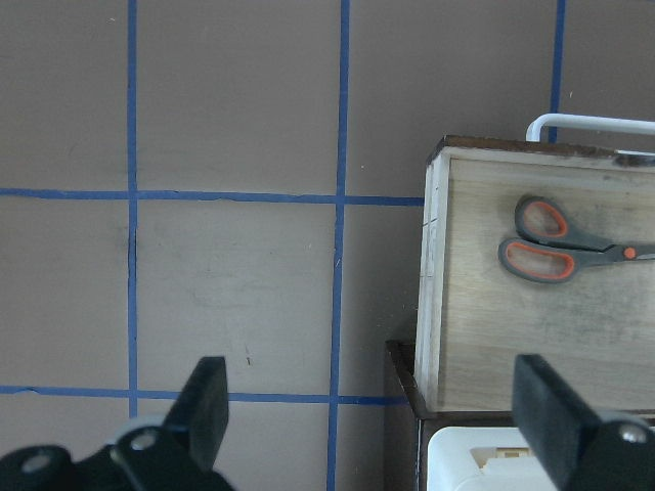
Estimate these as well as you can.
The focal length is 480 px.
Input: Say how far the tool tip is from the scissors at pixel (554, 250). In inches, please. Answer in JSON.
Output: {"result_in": 13.0}
